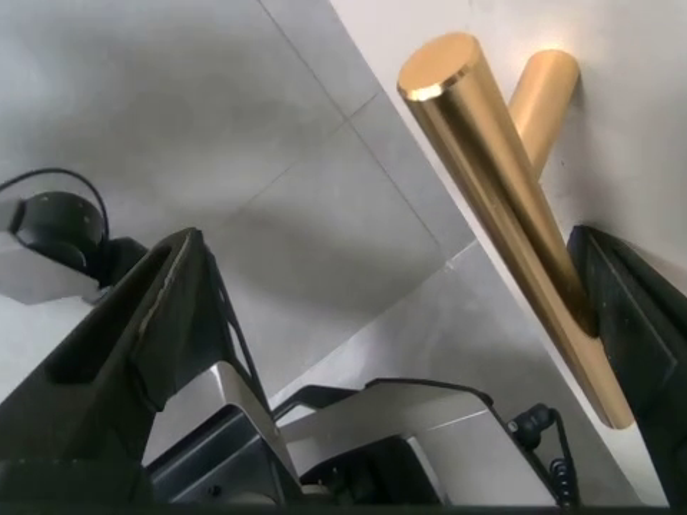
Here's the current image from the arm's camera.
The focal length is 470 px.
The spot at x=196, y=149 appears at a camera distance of 63.6 centimeters.
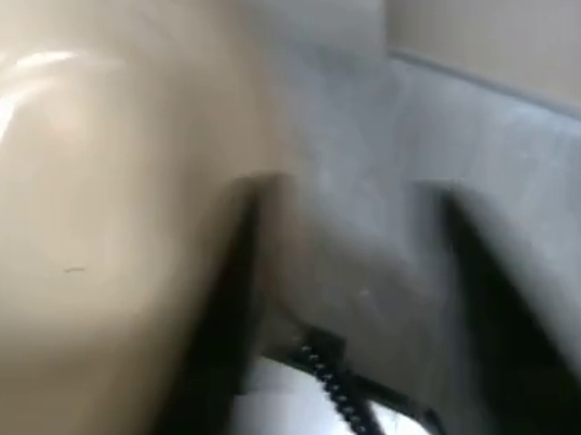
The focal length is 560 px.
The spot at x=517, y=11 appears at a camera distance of 53.1 centimeters.
